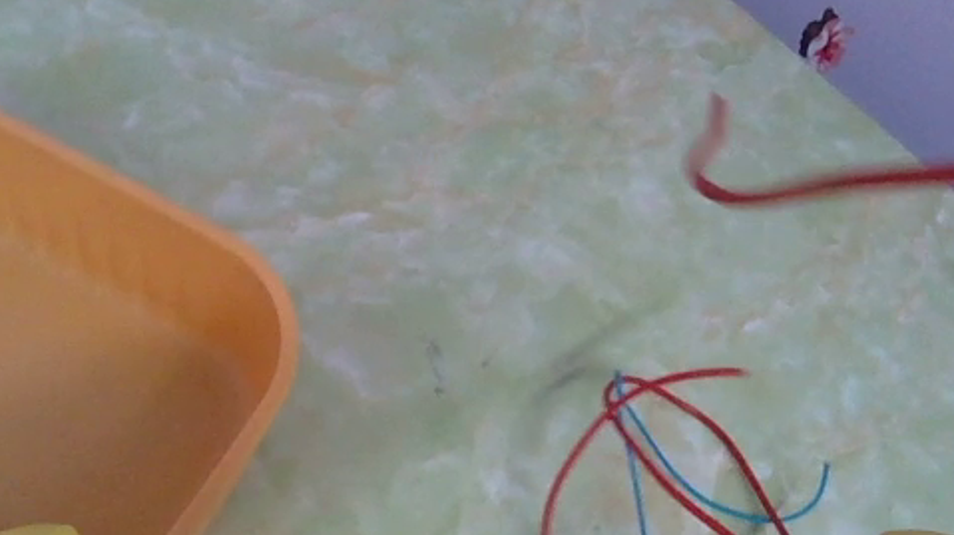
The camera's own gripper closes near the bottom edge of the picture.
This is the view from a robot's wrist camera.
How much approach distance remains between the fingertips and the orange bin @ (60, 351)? 0.174 meters
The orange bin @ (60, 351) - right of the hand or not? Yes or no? No
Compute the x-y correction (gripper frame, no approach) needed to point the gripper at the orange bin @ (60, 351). Left by 0.160 meters; down by 0.098 meters
